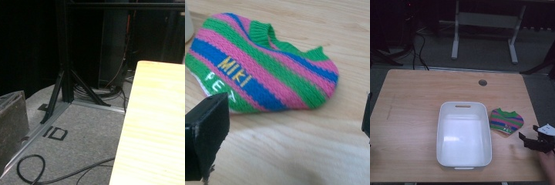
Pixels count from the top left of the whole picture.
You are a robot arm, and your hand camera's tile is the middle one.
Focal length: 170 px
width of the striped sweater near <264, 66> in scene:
6 inches
